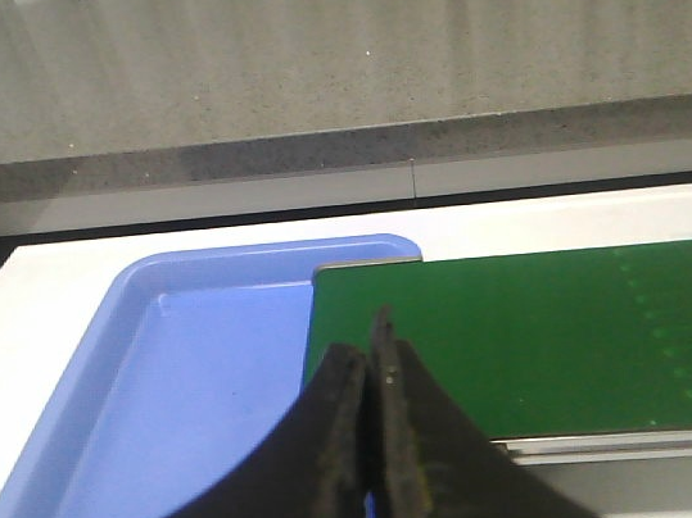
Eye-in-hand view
Q1. Who's farther from the camera here, the surface at 317,339 or the surface at 564,110?
A1. Comparing the surface at 317,339 with the surface at 564,110, the object at greater depth is the surface at 564,110.

Q2. Who's farther from the camera here, the surface at 58,237 or the surface at 533,389?
A2. Comparing the surface at 58,237 with the surface at 533,389, the object at greater depth is the surface at 58,237.

Q3. Who's farther from the camera here, the surface at 675,471 or the surface at 519,203?
A3. Comparing the surface at 675,471 with the surface at 519,203, the object at greater depth is the surface at 519,203.

Q4. Where along the depth axis is the surface at 530,385, counting from the camera, in centimeters?
A4. Along the camera's viewing axis, the surface at 530,385 is 34.3 centimetres out.

